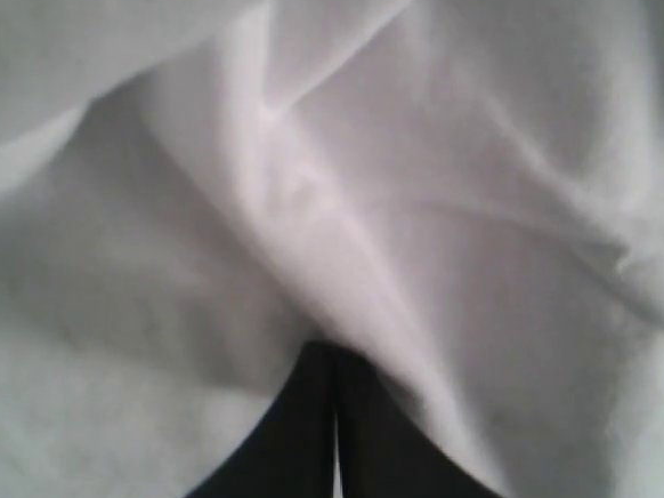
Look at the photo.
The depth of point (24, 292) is 4 inches.
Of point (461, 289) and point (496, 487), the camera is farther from point (496, 487).
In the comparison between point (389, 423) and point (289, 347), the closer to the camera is point (389, 423).
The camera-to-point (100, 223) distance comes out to 4 inches.
